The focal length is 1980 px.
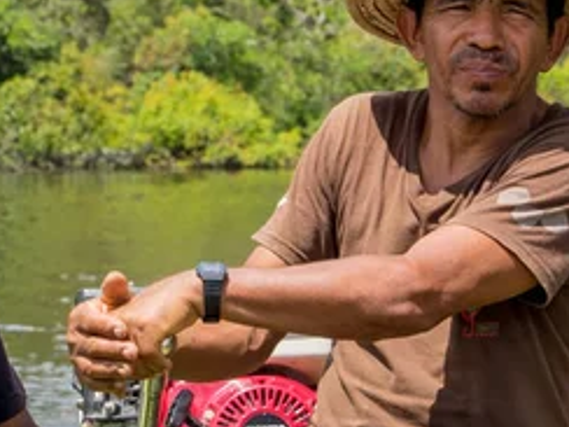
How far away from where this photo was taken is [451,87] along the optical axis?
11.0 feet

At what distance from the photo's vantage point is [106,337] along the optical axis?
3.02m

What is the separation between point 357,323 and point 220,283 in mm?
227

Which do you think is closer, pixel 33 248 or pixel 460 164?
pixel 460 164

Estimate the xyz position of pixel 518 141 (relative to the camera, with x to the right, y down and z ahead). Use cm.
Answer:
(40, -12, 334)

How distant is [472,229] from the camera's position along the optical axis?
3121 mm

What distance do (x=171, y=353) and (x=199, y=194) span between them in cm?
1855

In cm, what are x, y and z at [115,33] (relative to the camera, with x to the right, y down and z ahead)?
(-264, -281, 3089)

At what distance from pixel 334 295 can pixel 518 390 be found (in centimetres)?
39

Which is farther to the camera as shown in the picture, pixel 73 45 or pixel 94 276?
pixel 73 45

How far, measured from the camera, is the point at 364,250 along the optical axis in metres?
3.39

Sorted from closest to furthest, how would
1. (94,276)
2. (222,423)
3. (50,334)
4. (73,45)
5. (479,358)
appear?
(479,358)
(222,423)
(50,334)
(94,276)
(73,45)

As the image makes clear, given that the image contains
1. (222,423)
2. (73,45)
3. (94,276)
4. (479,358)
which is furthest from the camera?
(73,45)

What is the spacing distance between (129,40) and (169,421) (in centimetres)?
2691

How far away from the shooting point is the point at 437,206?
131 inches

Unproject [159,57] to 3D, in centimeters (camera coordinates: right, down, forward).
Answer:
(-188, -235, 2974)

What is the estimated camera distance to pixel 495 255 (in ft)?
10.2

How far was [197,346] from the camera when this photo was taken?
3470mm

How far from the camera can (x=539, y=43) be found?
11.2ft

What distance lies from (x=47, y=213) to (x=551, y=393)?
50.5 feet

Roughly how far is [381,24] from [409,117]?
323 millimetres

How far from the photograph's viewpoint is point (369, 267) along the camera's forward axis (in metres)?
3.06
